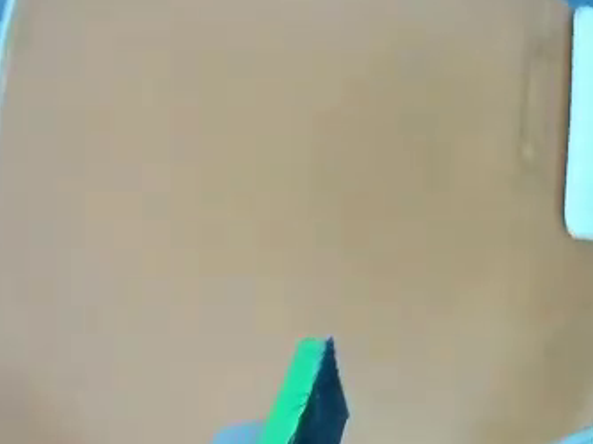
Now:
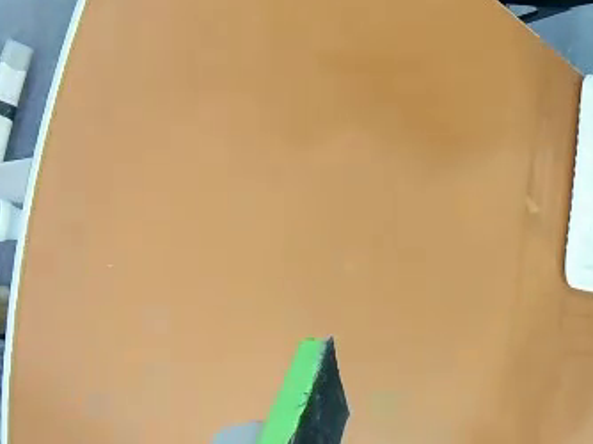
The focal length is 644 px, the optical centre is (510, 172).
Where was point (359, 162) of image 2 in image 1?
[335, 121]
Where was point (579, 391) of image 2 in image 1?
[586, 341]
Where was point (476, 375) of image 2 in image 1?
[476, 334]
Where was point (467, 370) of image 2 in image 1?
[466, 329]
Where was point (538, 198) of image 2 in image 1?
[534, 143]
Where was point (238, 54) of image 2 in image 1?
[194, 17]
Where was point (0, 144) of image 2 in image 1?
out of view
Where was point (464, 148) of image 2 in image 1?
[450, 97]
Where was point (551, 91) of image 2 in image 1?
[542, 31]
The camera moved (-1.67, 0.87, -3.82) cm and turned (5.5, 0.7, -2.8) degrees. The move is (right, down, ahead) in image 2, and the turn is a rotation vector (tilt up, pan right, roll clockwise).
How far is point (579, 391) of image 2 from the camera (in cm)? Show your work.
Match in image 1: (586, 341)
Lens distortion: too large to triangulate
Depth by eye ≈ 91.8 cm
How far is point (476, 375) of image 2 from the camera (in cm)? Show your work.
Match in image 1: (476, 334)
Lens distortion: too large to triangulate
Depth by eye ≈ 69.4 cm
